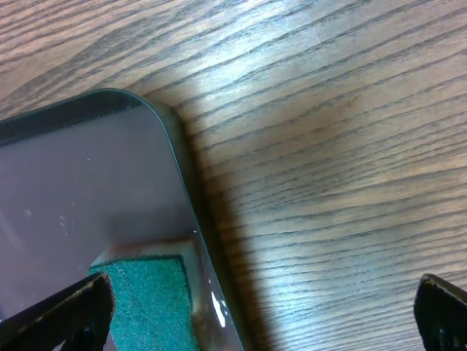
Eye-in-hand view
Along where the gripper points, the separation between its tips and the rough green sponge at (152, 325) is 0.05 metres.
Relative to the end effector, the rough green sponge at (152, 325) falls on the left.
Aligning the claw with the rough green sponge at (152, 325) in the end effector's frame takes 0.06 metres to the left and 0.08 metres down.
